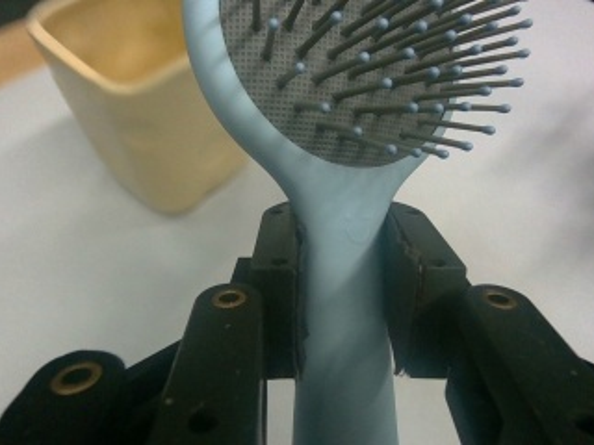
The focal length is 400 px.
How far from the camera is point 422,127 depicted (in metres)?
0.084

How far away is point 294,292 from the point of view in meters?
0.073

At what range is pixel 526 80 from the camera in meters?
0.361

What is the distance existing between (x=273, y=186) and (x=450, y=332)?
226 mm

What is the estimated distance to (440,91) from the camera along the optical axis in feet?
0.268

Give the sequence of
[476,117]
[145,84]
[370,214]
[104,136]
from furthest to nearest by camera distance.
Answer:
[476,117], [104,136], [145,84], [370,214]

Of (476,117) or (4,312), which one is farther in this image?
(476,117)

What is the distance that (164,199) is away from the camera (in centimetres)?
24.8

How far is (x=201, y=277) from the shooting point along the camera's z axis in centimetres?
25.2

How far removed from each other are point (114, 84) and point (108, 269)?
0.402 ft

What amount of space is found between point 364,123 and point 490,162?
0.878ft

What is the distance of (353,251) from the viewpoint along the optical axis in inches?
3.39

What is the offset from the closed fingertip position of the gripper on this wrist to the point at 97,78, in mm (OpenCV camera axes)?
(-98, -70, 63)

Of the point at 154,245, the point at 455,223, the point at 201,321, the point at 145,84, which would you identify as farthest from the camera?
the point at 455,223

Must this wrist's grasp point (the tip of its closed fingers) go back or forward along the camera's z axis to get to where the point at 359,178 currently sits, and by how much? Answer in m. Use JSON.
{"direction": "back", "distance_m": 0.030}

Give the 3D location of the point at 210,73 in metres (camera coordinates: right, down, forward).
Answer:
(-0.016, -0.028, 0.075)

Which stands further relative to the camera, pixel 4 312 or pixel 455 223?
pixel 455 223

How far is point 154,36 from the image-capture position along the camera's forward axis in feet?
0.812

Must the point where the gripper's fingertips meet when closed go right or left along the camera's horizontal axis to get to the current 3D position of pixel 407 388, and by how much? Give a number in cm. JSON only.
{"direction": "right", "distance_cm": 5.1}

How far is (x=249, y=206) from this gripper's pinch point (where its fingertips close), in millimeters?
173

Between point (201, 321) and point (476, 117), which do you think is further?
point (476, 117)

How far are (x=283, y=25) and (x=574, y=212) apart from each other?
30.2 cm

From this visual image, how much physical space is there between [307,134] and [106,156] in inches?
8.11

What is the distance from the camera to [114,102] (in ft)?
0.591

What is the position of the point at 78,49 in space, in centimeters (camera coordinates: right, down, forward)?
(-12.0, -9.5, 22.1)

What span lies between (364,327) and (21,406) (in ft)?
0.203

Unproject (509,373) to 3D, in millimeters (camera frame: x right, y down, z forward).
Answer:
(28, 20, 52)
